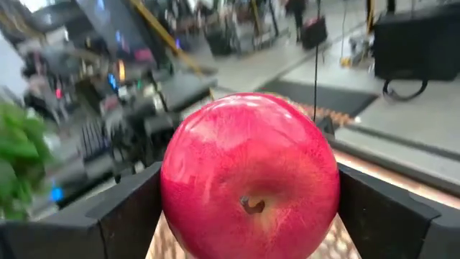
In this image, how far are the gripper's fingertips from the apple? (in centimeters) Answer in a sentence. Right now, the apple is 3.0 cm from the gripper tips.
